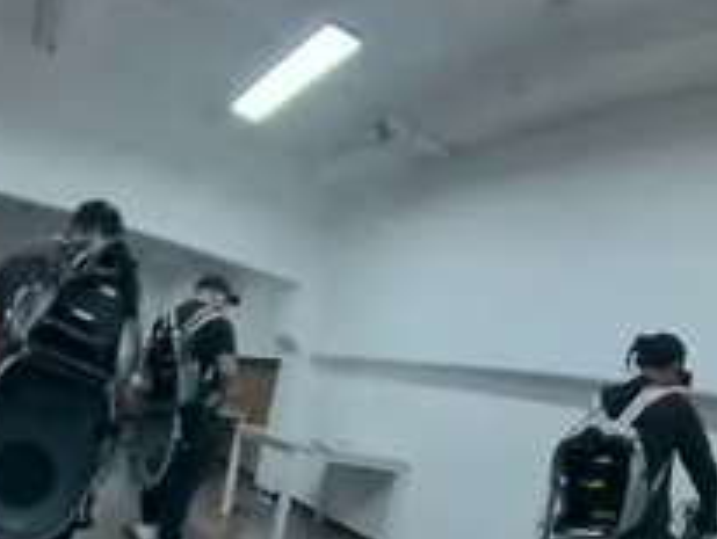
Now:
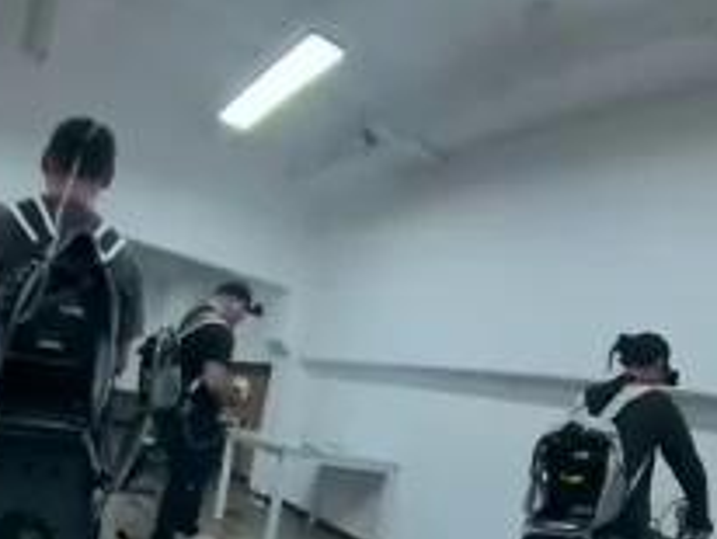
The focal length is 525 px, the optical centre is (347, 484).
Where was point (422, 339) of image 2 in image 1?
[434, 335]
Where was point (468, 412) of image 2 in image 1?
[480, 410]
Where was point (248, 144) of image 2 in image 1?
[259, 135]
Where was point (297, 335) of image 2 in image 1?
[306, 331]
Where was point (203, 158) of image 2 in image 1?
[212, 149]
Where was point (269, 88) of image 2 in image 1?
[283, 80]
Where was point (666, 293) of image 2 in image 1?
[683, 293]
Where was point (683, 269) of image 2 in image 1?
[701, 269]
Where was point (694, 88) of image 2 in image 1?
[713, 86]
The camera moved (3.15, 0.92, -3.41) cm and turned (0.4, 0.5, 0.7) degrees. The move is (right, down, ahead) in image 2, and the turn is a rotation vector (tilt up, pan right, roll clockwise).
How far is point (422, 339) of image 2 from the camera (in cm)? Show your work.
Same point in image 1: (434, 335)
Lens distortion: small
Without the rotation = (434, 335) rotated by (-0.4, -0.5, -0.7) degrees = (427, 338)
Shift in x = 427 - 422 = 5 px, too small to triangulate
Depth by eye ~ 355.8 cm
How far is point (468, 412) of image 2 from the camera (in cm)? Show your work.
Same point in image 1: (480, 410)
Lens distortion: small
Without the rotation = (480, 410) rotated by (-0.4, -0.5, -0.7) degrees = (474, 412)
Shift in x = 474 - 468 = 6 px, too small to triangulate
Depth by eye ~ 328.4 cm
